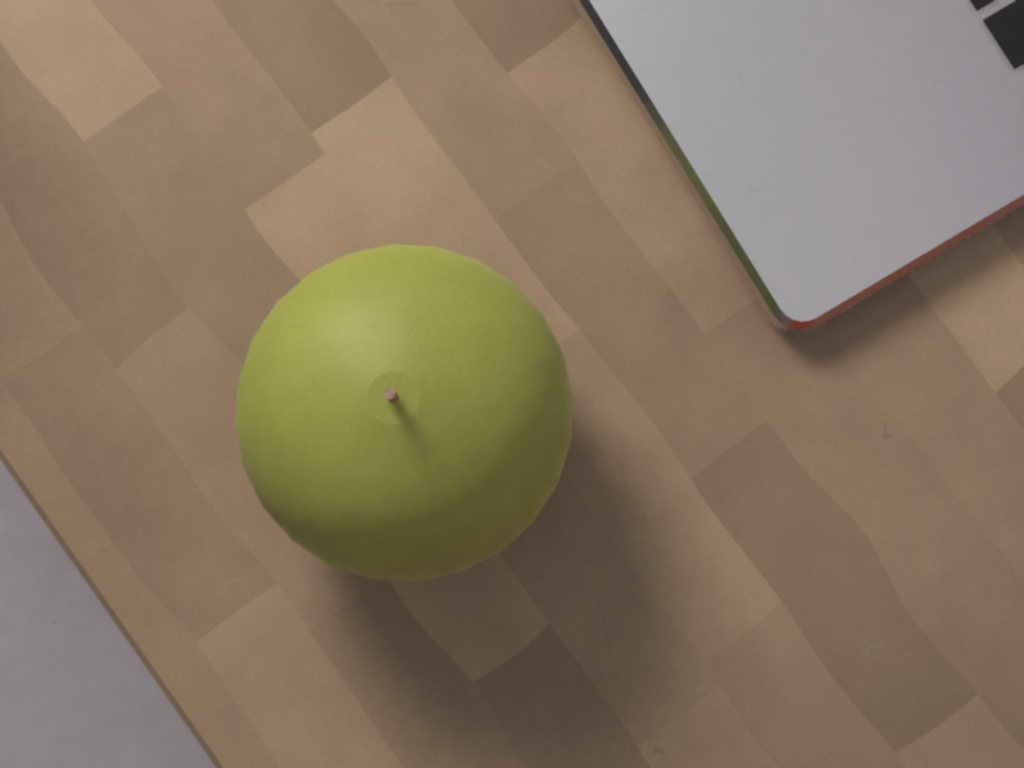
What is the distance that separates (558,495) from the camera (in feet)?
1.432

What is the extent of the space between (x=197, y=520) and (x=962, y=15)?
24.9cm

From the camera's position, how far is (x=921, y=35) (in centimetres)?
43.7

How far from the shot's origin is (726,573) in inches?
17.09

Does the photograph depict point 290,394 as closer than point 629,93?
Yes

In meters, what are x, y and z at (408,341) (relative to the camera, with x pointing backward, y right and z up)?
(-0.365, -0.023, 0.010)

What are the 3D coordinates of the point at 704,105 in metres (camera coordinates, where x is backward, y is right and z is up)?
(-0.436, 0.052, 0.075)

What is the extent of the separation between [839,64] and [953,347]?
83 mm

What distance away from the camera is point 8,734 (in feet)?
4.453

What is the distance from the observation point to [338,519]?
37.0cm

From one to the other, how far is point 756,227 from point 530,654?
0.130m

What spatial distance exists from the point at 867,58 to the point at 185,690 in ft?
0.823

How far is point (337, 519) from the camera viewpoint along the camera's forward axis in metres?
0.370

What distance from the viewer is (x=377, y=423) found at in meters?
0.362

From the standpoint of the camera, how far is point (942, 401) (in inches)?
17.27

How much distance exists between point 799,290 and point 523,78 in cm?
9.7

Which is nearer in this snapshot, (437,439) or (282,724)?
(437,439)

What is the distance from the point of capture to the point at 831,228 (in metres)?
0.432

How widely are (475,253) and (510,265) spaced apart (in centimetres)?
1.0

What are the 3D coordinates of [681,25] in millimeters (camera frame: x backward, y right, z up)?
(-438, 46, 98)
